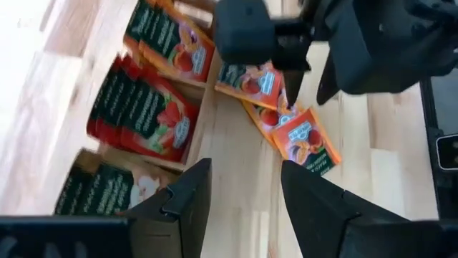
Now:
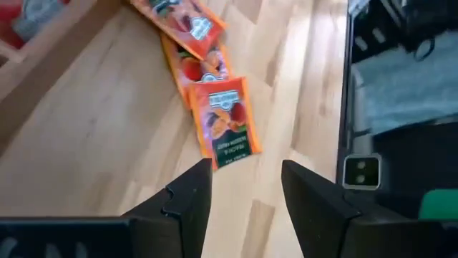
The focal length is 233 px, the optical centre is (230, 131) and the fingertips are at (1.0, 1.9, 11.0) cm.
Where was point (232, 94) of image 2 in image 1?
[306, 125]
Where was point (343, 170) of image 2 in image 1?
[437, 154]
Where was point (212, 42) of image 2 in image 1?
[278, 89]
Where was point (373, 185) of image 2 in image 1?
out of view
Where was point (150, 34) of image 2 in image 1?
[235, 104]
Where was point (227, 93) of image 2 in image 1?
[301, 126]
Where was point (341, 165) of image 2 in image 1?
[434, 148]
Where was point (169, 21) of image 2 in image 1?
[243, 89]
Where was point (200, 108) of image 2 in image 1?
[284, 145]
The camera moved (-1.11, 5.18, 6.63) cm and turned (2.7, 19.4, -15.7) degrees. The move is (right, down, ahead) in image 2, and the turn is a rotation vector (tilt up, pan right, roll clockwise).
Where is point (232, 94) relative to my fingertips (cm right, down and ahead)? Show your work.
Same point in image 1: (306, 125)
Lens distortion: small
With the camera's turn undone = (306, 125) rotated by (-2.7, -19.4, 15.7) degrees = (223, 145)
Disparity in y = 145 - 94 = 51 px
Pixels from centre = 145 - 131 = 14 px
Depth = (focal length × move down - pixels from centre × move ahead) / disparity = (233 × 5.18 - 14 × 6.63) / 51 = (1206.94 - 92.82) / 51 = 1114.12 / 51 = 21.8 cm
Right of the camera = (x - centre x) × depth / focal length = (232 - 230) × 21.8 / 233 = 0.2 cm
Down from the camera = (y - centre y) × depth / focal length = (94 - 131) × 21.8 / 233 = -3.5 cm
Offset = (right, down, depth) - fingertips = (0.2, -3.5, 21.8) - (1.0, 1.9, 11.0) = (-0.8, -5.4, 10.8) cm
Between the fingers? no
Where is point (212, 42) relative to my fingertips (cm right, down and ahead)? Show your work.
Same point in image 1: (278, 89)
Lens distortion: small
With the camera's turn undone = (278, 89) rotated by (-2.7, -19.4, 15.7) degrees = (207, 104)
Disparity in y = 104 - 42 = 62 px
Pixels from centre = 104 - 131 = -27 px
Depth = (focal length × move down - pixels from centre × move ahead) / disparity = (233 × 5.18 - (-27) × 6.63) / 62 = (1206.94 - (-179.01)) / 62 = 1385.95 / 62 = 22.4 cm
Right of the camera = (x - centre x) × depth / focal length = (212 - 230) × 22.4 / 233 = -1.7 cm
Down from the camera = (y - centre y) × depth / focal length = (42 - 131) × 22.4 / 233 = -8.6 cm
Offset = (right, down, depth) - fingertips = (-1.7, -8.6, 22.4) - (1.0, 1.9, 11.0) = (-2.7, -10.5, 11.4) cm
Between the fingers? no
